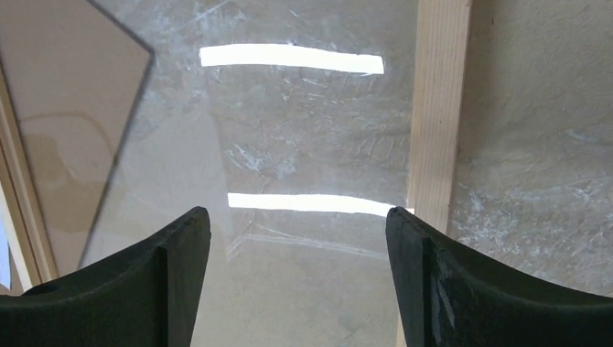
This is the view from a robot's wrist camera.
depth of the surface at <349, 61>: 7 in
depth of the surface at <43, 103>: 11 in
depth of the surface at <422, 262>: 4 in
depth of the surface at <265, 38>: 8 in
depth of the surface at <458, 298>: 3 in
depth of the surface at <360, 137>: 8 in
